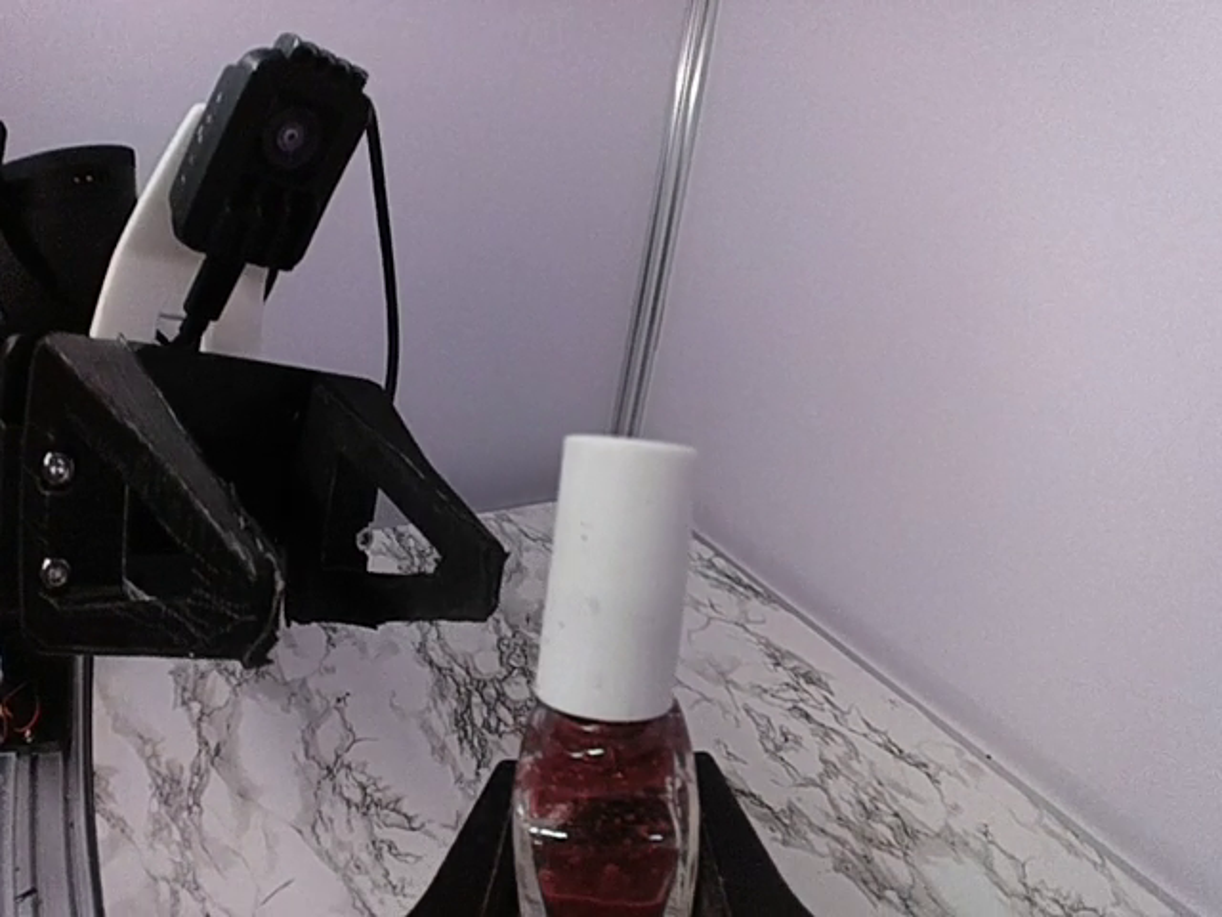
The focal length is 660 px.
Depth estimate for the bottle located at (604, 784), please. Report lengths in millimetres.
Looks like 65 mm.
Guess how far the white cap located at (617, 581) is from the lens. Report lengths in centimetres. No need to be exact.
Around 7 cm.
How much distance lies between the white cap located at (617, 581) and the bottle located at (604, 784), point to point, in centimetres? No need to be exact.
They're about 2 cm apart.
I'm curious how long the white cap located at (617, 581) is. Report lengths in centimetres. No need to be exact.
It's about 3 cm long.
